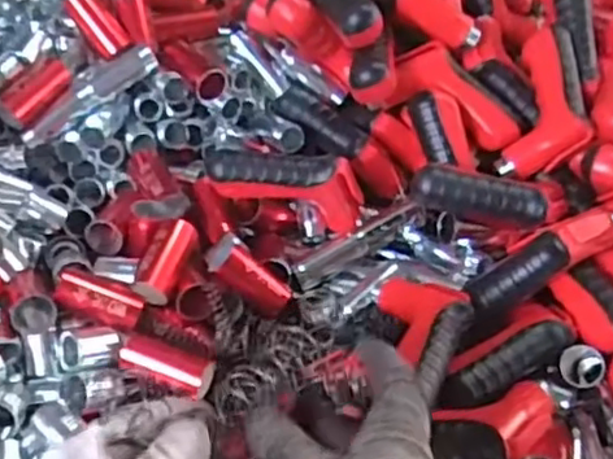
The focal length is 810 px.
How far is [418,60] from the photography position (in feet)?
2.399

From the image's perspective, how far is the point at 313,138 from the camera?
72.7 centimetres

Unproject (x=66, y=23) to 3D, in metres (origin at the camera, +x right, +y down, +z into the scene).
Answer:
(-0.209, -0.180, 0.704)

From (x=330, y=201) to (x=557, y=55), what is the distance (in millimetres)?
237

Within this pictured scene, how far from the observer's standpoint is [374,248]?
733 millimetres

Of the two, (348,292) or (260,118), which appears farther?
(260,118)

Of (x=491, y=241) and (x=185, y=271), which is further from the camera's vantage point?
(x=491, y=241)

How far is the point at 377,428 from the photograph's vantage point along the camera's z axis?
0.397m

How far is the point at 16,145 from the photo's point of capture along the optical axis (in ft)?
2.256

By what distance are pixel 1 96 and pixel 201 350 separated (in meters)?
0.276

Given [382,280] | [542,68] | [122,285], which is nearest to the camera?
[122,285]

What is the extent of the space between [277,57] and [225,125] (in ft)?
0.293

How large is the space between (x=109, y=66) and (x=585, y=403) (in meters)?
0.477

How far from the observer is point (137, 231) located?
63.0 centimetres

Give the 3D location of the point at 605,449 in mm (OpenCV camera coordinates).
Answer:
(219, 162, 594)

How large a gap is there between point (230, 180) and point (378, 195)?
0.142 metres

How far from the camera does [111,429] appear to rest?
0.388 metres

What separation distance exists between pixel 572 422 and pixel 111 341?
34.6 cm

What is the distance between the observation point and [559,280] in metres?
0.624

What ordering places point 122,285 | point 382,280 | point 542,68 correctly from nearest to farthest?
point 122,285 → point 382,280 → point 542,68

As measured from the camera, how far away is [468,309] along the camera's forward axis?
1.953 feet

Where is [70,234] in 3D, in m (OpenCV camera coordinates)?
(-0.186, 0.004, 0.630)
